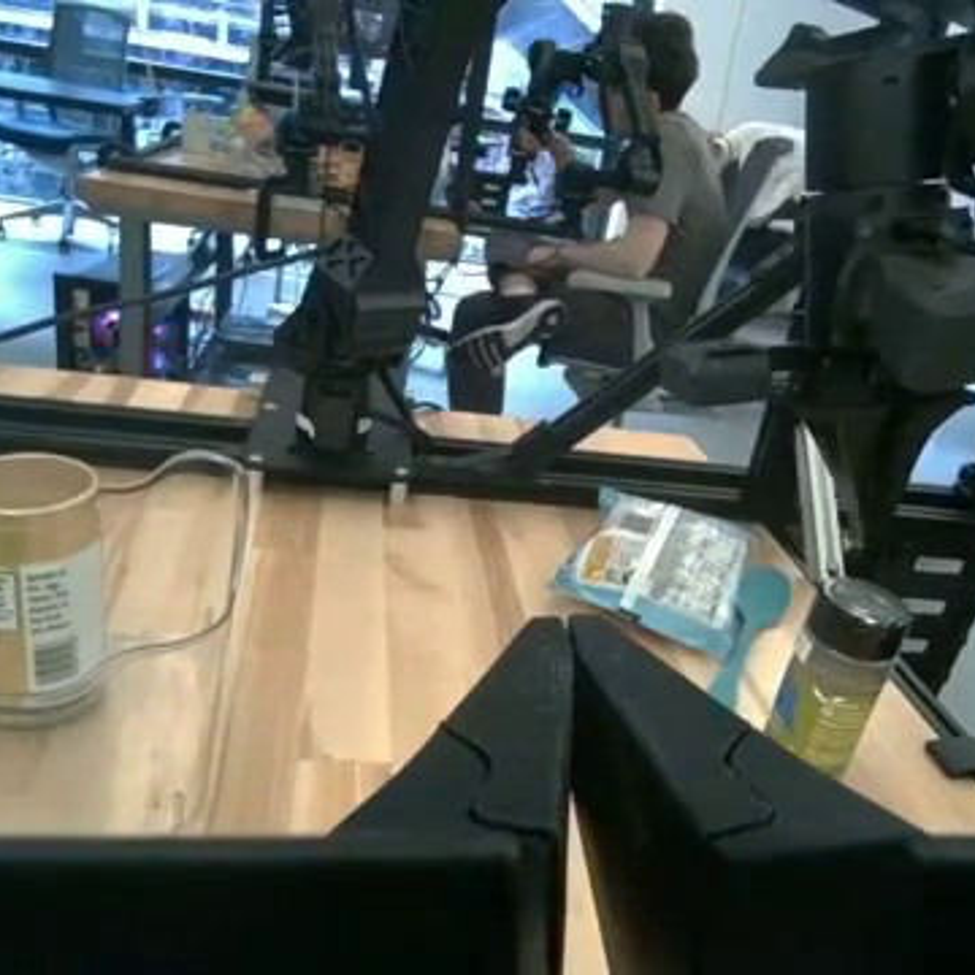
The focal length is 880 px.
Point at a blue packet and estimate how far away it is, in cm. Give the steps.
Position in the image: (656, 570)
Edge pixels: (594, 535), (736, 596)
Size in the image = sqrt((736 - 594)^2 + (596 - 535)^2) = 155 px
True size ≈ 9.9 cm
Distance = focal length * true size / size in the image = 880 * 9.9 / 155 = 56.2 cm
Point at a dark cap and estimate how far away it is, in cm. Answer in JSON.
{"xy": [859, 618], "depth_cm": 41.1}
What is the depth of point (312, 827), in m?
0.379
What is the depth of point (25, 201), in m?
3.940
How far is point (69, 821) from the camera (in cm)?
36.0
